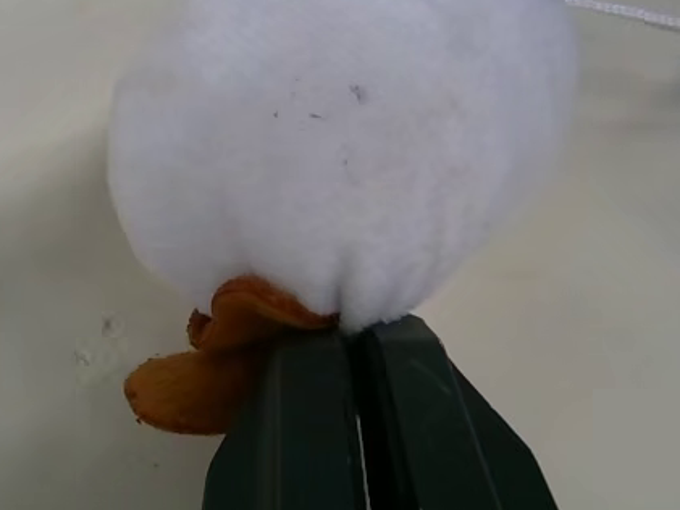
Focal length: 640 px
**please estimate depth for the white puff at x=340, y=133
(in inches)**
Depth: 3.2 inches.

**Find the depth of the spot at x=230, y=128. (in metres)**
It's about 0.083 metres away.

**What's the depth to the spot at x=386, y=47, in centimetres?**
Looks like 8.6 centimetres.

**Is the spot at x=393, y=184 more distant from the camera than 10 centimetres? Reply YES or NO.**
NO

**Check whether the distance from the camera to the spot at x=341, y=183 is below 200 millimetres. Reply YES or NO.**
YES

